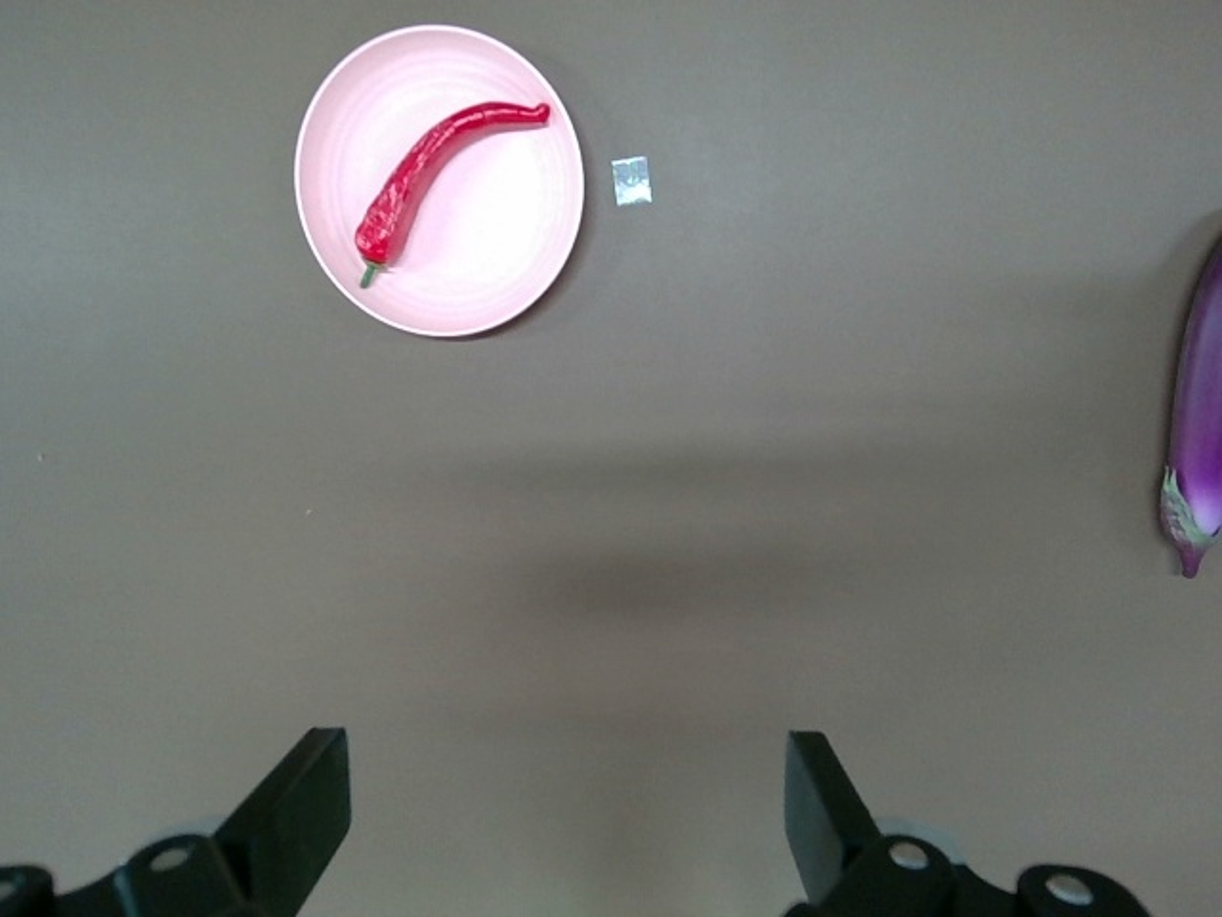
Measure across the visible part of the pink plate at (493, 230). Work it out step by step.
Actual size ≈ 19.8 cm
Edge pixels: (294, 180), (583, 180)
Apparent size = 583 − 294 = 289 px
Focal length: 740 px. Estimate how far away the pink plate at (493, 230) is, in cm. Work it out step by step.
Distance from the camera = focal length × actual size / apparent size = 740 × 19.8 / 289 = 50.7 cm
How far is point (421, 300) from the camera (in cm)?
52.8
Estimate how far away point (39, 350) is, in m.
0.568
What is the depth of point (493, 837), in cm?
62.4
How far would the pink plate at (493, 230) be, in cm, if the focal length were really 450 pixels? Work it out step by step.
Distance from the camera = focal length × actual size / apparent size = 450 × 19.8 / 289 = 30.8 cm
